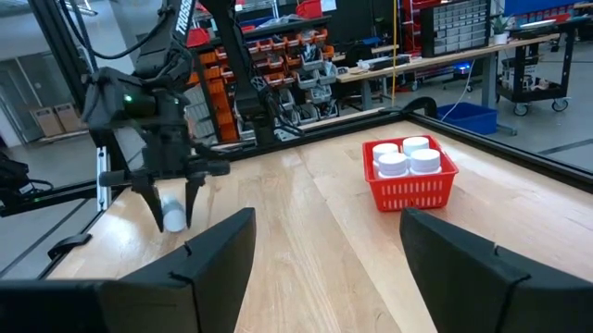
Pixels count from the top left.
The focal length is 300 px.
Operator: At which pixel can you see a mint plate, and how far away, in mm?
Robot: I can't spot any mint plate.
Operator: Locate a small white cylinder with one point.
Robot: (x=171, y=215)
